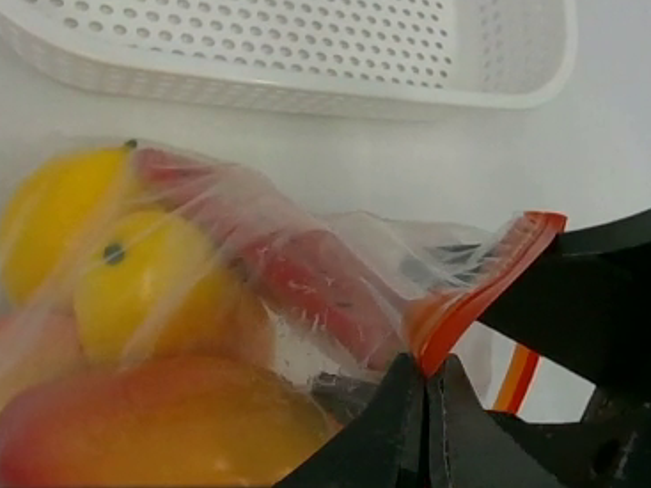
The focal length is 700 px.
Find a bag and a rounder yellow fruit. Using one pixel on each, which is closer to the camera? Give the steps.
Bag: at (171, 327), depth ~ 25.9 cm
Rounder yellow fruit: at (55, 212), depth ~ 29.1 cm
Depths: 25.9 < 29.1
Closer to the camera: bag
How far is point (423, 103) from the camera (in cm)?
37.3
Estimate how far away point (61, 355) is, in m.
0.27
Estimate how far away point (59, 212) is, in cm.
29.1
